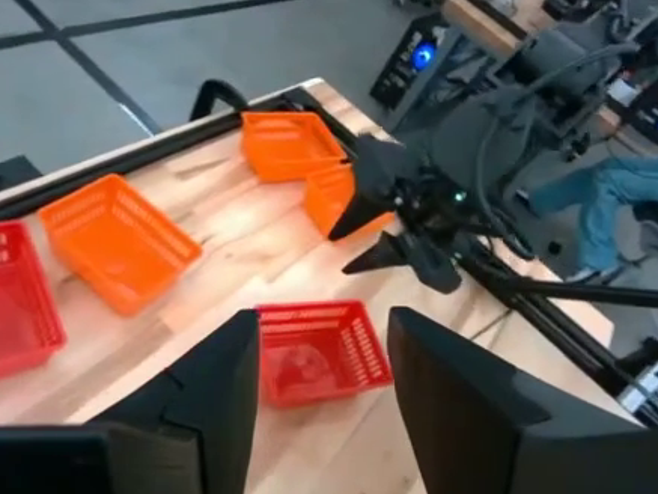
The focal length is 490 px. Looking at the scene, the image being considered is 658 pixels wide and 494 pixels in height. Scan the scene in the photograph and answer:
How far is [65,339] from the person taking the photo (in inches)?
16.66

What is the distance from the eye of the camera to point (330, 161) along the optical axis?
805 millimetres

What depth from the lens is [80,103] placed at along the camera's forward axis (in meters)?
1.953

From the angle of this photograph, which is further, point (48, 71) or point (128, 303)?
point (48, 71)

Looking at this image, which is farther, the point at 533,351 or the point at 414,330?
the point at 533,351

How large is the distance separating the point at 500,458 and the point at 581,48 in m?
0.427

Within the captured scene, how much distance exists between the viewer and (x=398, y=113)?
245.4 centimetres

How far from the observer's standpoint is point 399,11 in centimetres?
433.8

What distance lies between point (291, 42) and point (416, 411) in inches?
130.40

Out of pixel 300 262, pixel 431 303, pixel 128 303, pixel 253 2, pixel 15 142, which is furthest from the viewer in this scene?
pixel 253 2

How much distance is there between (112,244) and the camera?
0.574 meters

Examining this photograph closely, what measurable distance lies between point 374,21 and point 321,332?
3.815 metres

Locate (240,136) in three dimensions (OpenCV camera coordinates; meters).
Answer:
(-0.153, -0.189, 0.821)

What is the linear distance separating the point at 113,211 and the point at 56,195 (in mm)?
71

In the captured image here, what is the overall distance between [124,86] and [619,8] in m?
2.108

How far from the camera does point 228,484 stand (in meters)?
0.073

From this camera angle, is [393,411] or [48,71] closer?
[393,411]

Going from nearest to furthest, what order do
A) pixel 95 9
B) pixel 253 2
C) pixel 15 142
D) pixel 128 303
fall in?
pixel 128 303 < pixel 15 142 < pixel 95 9 < pixel 253 2

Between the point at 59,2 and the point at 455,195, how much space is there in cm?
266.8

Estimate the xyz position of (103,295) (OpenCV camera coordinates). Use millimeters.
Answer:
(-252, 55, 520)

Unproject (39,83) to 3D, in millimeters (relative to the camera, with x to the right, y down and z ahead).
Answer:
(-1205, -683, 1910)

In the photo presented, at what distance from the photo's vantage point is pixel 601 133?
1834 millimetres

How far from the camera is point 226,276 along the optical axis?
0.630m
